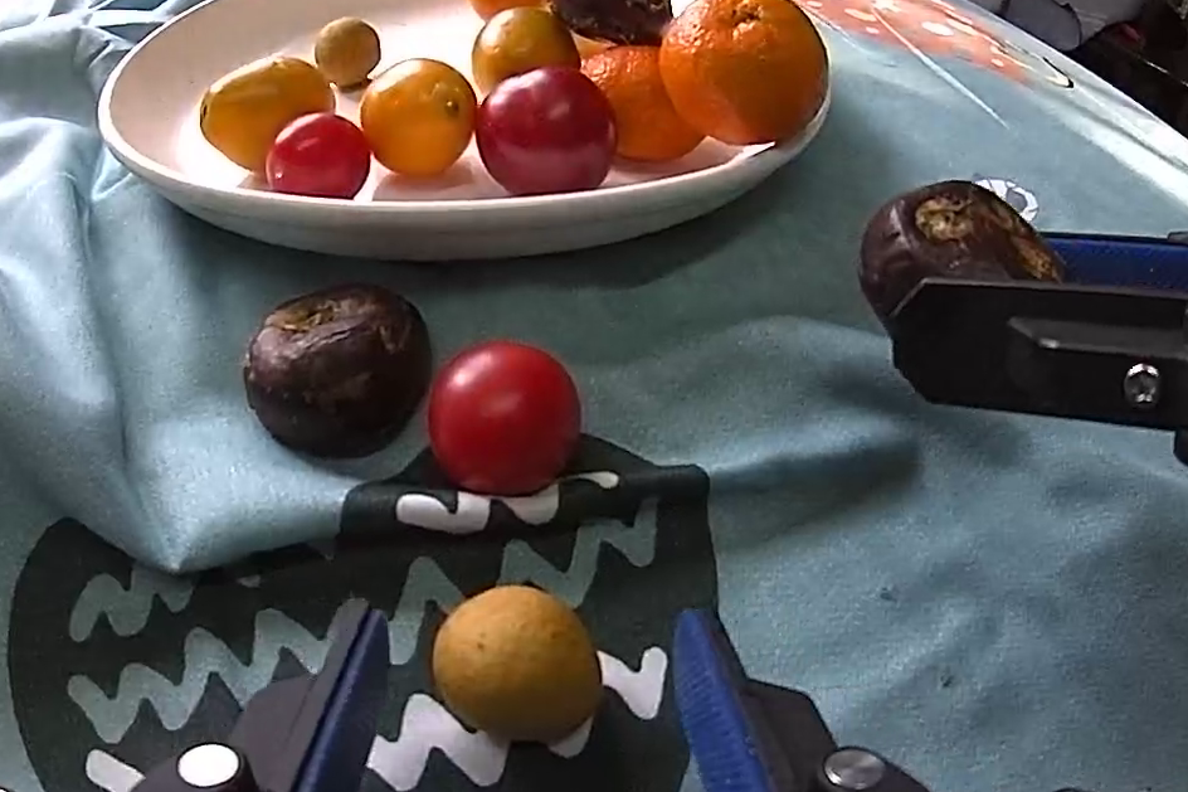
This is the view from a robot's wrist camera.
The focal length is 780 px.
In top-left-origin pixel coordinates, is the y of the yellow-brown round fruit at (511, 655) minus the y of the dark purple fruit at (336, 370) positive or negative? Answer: Positive.
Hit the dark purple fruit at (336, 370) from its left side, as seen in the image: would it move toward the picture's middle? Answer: Yes.
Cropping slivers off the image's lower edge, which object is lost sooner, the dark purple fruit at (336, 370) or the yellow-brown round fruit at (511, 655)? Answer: The yellow-brown round fruit.
